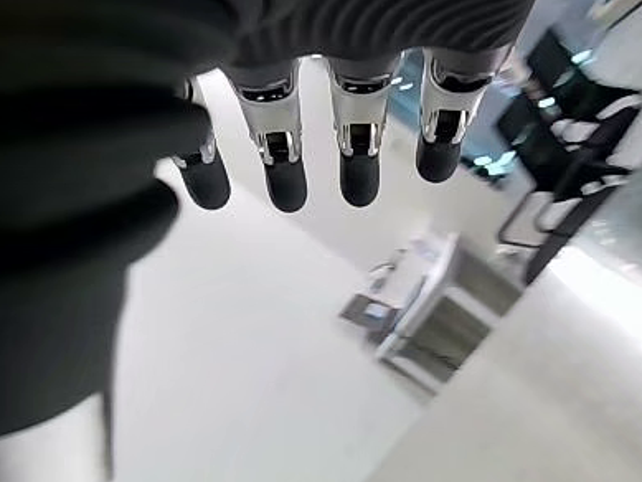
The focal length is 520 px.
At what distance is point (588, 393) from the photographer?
1.050 feet

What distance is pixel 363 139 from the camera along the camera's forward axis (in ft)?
0.53

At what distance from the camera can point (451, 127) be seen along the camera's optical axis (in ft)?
0.48

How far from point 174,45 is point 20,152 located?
1.7 cm

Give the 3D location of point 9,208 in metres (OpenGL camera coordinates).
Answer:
(-0.026, 0.003, -0.046)

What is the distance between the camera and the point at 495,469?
0.36 m

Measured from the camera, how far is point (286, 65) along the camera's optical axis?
4.45 inches

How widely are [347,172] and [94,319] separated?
13.2cm

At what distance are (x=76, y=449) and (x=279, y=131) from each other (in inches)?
4.52

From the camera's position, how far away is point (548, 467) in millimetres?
304

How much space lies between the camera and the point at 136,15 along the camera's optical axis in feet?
0.16

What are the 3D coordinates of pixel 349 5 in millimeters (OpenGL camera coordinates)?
(4, 32, -73)

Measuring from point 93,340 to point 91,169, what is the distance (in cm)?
1.8

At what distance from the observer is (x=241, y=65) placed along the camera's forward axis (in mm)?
95

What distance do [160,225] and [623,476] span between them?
273 millimetres

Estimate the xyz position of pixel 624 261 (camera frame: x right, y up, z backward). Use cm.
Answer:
(24.5, -1.7, -40.7)

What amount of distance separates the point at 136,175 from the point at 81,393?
0.02 m

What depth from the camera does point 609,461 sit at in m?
0.26
